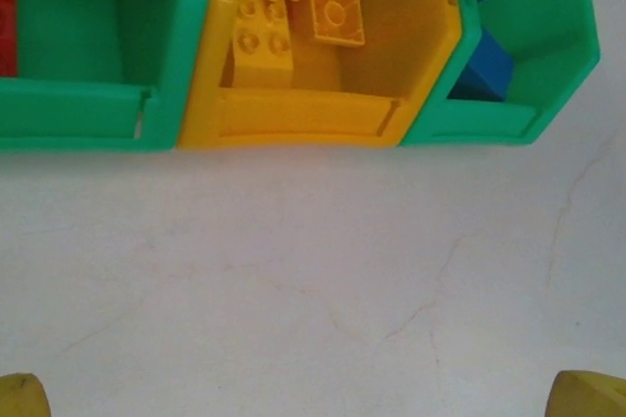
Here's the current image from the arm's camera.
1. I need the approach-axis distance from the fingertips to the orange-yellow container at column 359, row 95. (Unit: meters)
0.165
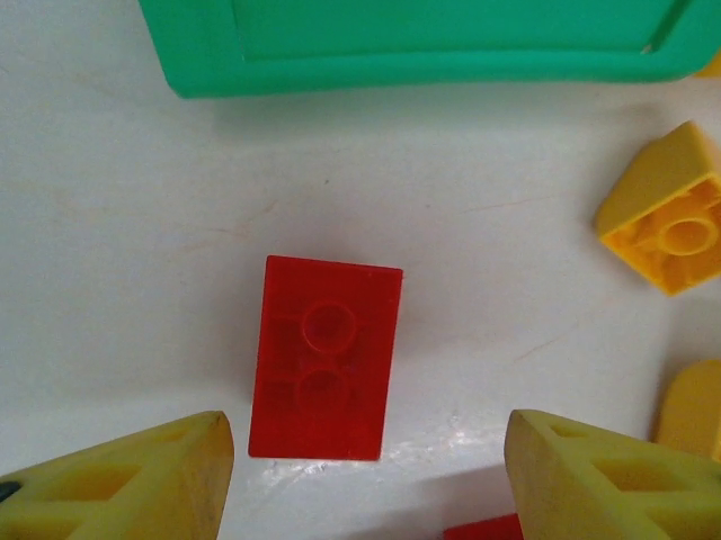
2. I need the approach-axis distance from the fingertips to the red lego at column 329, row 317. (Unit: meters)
0.019
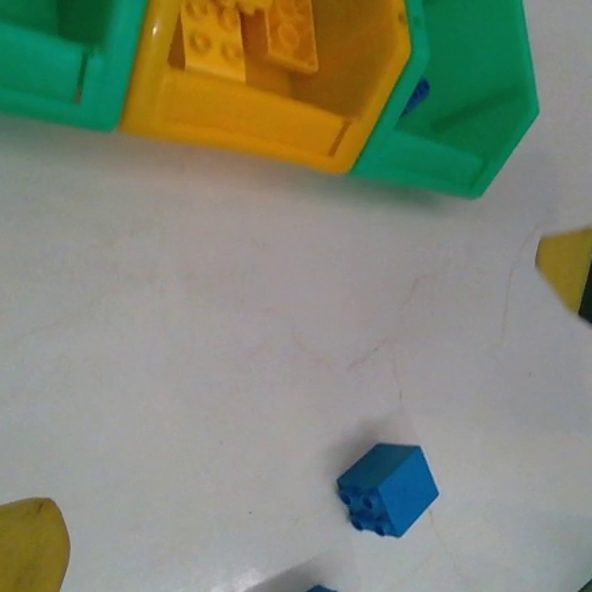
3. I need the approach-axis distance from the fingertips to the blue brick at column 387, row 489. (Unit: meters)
0.139
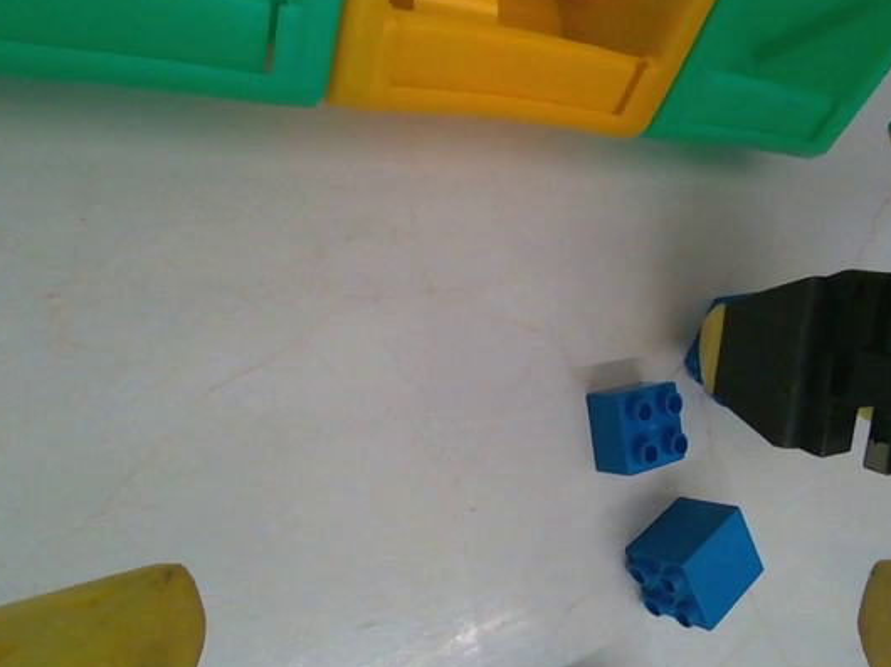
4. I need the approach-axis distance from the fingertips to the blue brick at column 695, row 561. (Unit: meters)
0.122
